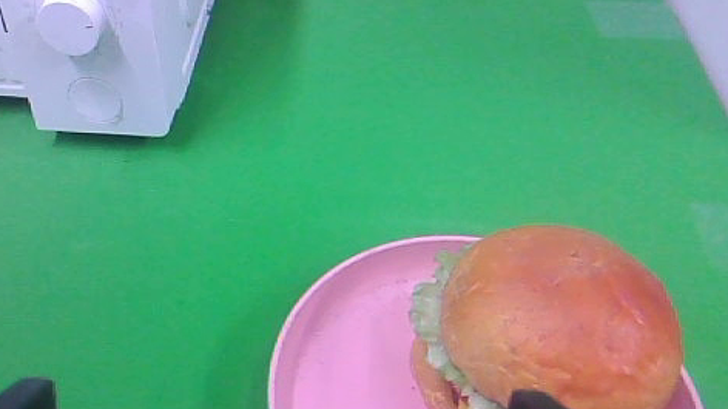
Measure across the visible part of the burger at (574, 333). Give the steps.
Real span ≈ 11.7 cm
Endpoints: (414, 359), (677, 317)
Apparent span = sqrt((677 - 414)^2 + (359 - 317)^2) = 266 px
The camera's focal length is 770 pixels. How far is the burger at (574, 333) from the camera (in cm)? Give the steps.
Distance = focal length * real span / apparent span = 770 * 11.7 / 266 = 33.9 cm
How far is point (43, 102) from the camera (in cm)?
51.1
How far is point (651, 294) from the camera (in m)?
0.33
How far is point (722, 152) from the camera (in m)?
0.53
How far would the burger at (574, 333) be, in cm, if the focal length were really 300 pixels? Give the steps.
Distance = focal length * real span / apparent span = 300 * 11.7 / 266 = 13.2 cm
